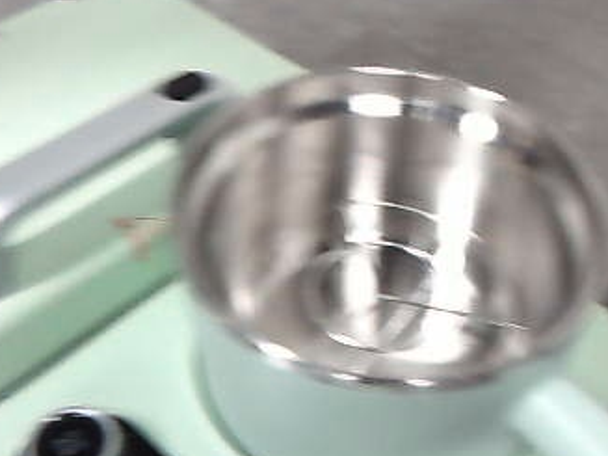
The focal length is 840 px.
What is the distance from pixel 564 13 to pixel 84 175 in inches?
17.72

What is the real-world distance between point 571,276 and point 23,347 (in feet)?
0.697

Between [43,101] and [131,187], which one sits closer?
[131,187]

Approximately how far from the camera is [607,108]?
1.877ft

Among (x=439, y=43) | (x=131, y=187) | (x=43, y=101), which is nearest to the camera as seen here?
(x=131, y=187)

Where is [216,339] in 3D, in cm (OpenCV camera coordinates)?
(-2.9, 3.7, 27.5)

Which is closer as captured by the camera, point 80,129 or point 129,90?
point 80,129

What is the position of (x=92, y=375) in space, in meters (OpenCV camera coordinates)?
(-0.087, 0.061, 0.350)

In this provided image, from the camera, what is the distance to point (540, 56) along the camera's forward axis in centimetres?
61.3

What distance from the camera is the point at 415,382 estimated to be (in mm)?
249

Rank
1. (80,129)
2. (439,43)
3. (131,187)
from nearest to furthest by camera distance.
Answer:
(80,129) → (131,187) → (439,43)

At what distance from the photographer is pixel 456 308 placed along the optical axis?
0.341 metres

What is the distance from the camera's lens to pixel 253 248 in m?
0.343

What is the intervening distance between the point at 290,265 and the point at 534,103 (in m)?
0.295

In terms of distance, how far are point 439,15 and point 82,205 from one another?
1.246 feet

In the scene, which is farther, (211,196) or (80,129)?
(80,129)

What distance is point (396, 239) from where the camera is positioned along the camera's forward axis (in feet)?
1.180

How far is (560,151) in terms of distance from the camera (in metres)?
0.313

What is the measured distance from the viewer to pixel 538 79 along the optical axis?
0.594m

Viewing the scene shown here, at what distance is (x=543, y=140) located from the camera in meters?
0.319

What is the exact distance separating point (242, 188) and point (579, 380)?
164 mm

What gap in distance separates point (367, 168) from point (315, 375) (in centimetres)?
12.8

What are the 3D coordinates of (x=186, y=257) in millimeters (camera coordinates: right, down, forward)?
(-39, 10, 284)
